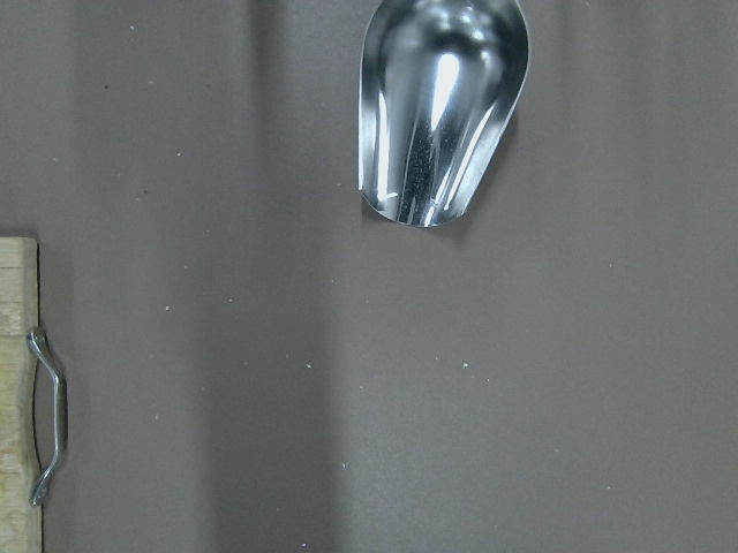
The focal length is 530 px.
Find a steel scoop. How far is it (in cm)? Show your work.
Pixel: (444, 63)
Edge pixels: (359, 111), (511, 114)
Size in the image = sqrt((511 - 359)^2 + (114 - 111)^2) = 152 px
Physical size ≈ 9.1 cm
Distance from the camera = focal length * physical size / size in the image = 530 * 9.1 / 152 = 31.7 cm
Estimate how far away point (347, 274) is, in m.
0.352
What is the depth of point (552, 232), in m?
0.345
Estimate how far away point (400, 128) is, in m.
0.326
